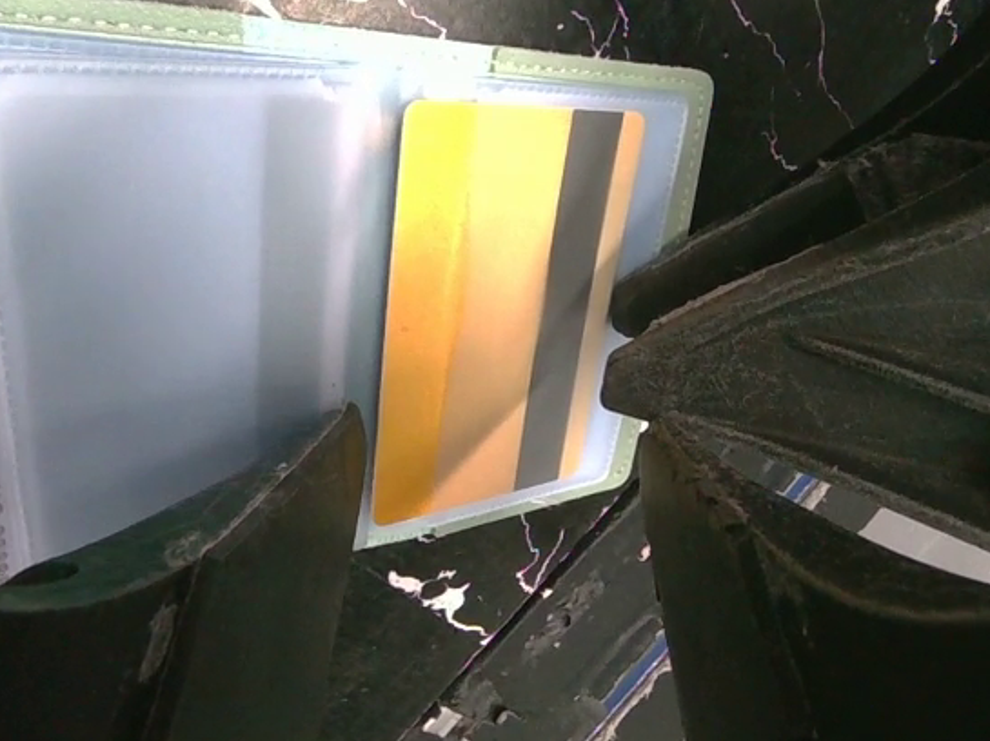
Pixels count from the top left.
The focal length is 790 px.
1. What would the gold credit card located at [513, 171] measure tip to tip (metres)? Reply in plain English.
Along its longest axis, the gold credit card located at [513, 171] measures 0.084 meters.
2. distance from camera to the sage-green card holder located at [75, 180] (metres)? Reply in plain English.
The sage-green card holder located at [75, 180] appears at a camera distance of 0.114 meters.
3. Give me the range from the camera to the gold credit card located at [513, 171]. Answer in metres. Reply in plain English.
The estimated depth of the gold credit card located at [513, 171] from the camera is 0.148 meters.
